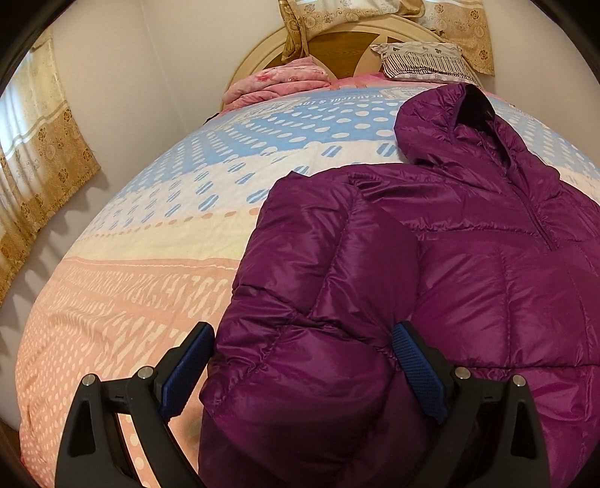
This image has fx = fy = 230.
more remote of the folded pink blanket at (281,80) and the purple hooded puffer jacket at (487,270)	The folded pink blanket.
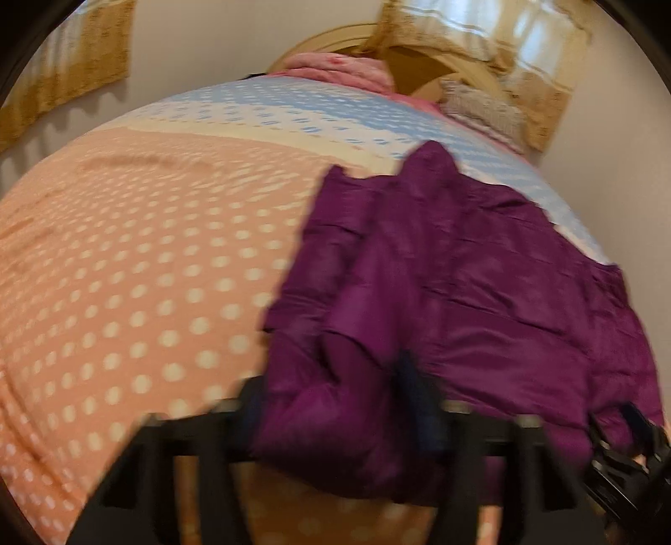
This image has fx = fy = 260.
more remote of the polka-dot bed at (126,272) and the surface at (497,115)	The surface at (497,115).
